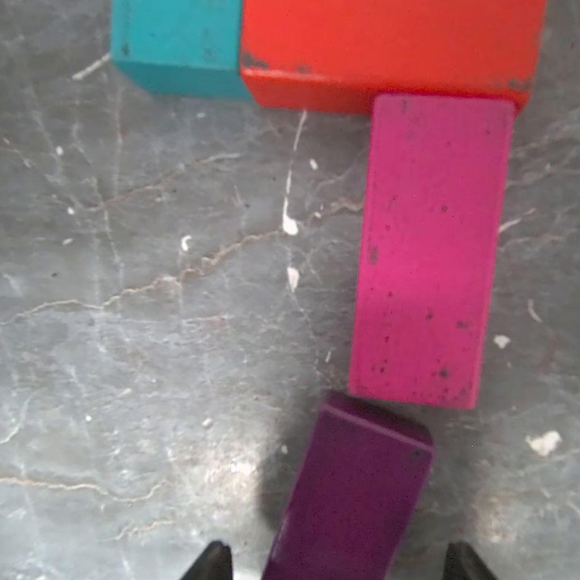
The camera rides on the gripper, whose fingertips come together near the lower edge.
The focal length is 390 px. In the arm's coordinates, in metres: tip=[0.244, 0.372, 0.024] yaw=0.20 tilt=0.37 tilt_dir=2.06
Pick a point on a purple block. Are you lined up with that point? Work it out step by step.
Purple block: at (344, 523)
Spot straight below the gripper: (346, 559)
Error right in the image ≈ -0.001 m
Error up in the image ≈ 0.009 m
Image right, in the arm's axes = (cos(yaw), sin(yaw)) = (cos(0.20), sin(0.20)) = (0.980, 0.199)
Image up, in the arm's axes = (-sin(yaw), cos(yaw)) = (-0.199, 0.980)
Move = error right × image right + error up × image up = -0.001 × (0.980, 0.199) + 0.009 × (-0.199, 0.980) = (-0.003, 0.009) m
Goal = tip + move = (0.244, 0.372) + (-0.003, 0.009) = (0.241, 0.381) m
Distance to move = √((-0.003)² + 0.009²) = 0.009 m
Lined up (within 0.02 m)? 0.009 < 0.02, so yes
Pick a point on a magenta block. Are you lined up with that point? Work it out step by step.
Magenta block: at (426, 247)
Spot straight below the gripper: (346, 559)
Error right in the image ≈ 0.017 m
Error up in the image ≈ 0.070 m
Image right, in the arm's axes = (cos(yaw), sin(yaw)) = (cos(0.20), sin(0.20)) = (0.980, 0.199)
Image up, in the arm's axes = (-sin(yaw), cos(yaw)) = (-0.199, 0.980)
Move = error right × image right + error up × image up = 0.017 × (0.980, 0.199) + 0.070 × (-0.199, 0.980) = (0.003, 0.072) m
Goal = tip + move = (0.244, 0.372) + (0.003, 0.072) = (0.247, 0.444) m
Distance to move = √(0.003² + 0.072²) = 0.072 m
Lined up (within 0.02 m)? 0.072 ≥ 0.02, so no
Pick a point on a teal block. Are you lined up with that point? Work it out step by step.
Teal block: at (174, 38)
Spot straight below the gripper: (346, 559)
Error right in the image ≈ -0.036 m
Error up in the image ≈ 0.110 m
Image right, in the arm's axes = (cos(yaw), sin(yaw)) = (cos(0.20), sin(0.20)) = (0.980, 0.199)
Image up, in the arm's axes = (-sin(yaw), cos(yaw)) = (-0.199, 0.980)
Move = error right × image right + error up × image up = -0.036 × (0.980, 0.199) + 0.110 × (-0.199, 0.980) = (-0.057, 0.101) m
Goal = tip + move = (0.244, 0.372) + (-0.057, 0.101) = (0.187, 0.473) m
Distance to move = √((-0.057)² + 0.101²) = 0.116 m
Lined up (within 0.02 m)? 0.116 ≥ 0.02, so no
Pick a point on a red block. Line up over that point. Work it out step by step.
Red block: at (391, 45)
Spot straight below the gripper: (346, 559)
Error right in the image ≈ 0.009 m
Error up in the image ≈ 0.106 m
Image right, in the arm's axes = (cos(yaw), sin(yaw)) = (cos(0.20), sin(0.20)) = (0.980, 0.199)
Image up, in the arm's axes = (-sin(yaw), cos(yaw)) = (-0.199, 0.980)
Move = error right × image right + error up × image up = 0.009 × (0.980, 0.199) + 0.106 × (-0.199, 0.980) = (-0.012, 0.106) m
Goal = tip + move = (0.244, 0.372) + (-0.012, 0.106) = (0.232, 0.478) m
Distance to move = √((-0.012)² + 0.106²) = 0.107 m
Lined up before the move (within 0.02 m)? 0.107 ≥ 0.02, so no
